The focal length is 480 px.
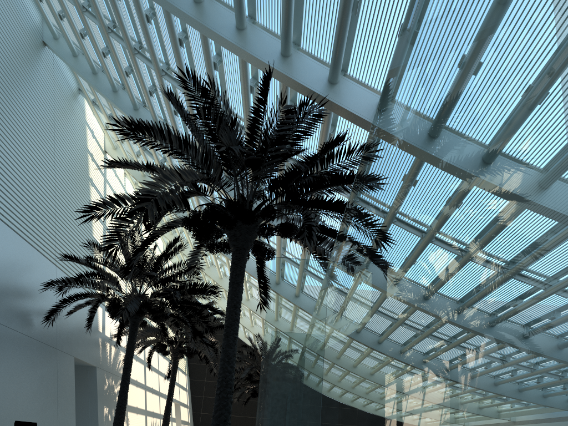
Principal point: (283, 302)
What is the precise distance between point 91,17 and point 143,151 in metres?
6.15

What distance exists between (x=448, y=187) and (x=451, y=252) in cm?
17

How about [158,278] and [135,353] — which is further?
[135,353]

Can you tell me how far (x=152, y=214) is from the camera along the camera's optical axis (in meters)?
6.18

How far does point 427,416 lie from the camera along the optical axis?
45.0 inches

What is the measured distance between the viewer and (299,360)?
12.9ft

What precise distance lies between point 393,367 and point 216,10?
29.3 feet

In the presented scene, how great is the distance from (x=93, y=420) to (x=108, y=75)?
10972 mm

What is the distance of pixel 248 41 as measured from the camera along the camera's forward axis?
27.3 ft

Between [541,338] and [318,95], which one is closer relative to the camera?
[541,338]

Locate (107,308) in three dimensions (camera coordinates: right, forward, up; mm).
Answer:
(-4758, 13066, -154)

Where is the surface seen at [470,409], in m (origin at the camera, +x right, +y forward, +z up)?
(0.35, 0.90, -0.20)

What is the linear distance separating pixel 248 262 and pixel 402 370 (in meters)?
18.9

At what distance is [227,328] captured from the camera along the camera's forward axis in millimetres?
7430

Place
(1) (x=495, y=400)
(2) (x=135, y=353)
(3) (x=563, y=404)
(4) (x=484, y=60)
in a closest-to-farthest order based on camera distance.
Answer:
1. (3) (x=563, y=404)
2. (1) (x=495, y=400)
3. (4) (x=484, y=60)
4. (2) (x=135, y=353)

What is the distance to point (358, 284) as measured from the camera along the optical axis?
241cm

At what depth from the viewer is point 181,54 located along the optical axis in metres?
10.5

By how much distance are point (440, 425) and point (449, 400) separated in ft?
0.24

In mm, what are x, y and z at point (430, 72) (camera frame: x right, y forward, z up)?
(416, 1370, 653)

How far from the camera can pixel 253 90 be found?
9.96m

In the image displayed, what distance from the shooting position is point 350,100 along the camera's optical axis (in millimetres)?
8033

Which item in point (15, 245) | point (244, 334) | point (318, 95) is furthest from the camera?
point (244, 334)

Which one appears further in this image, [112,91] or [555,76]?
[112,91]
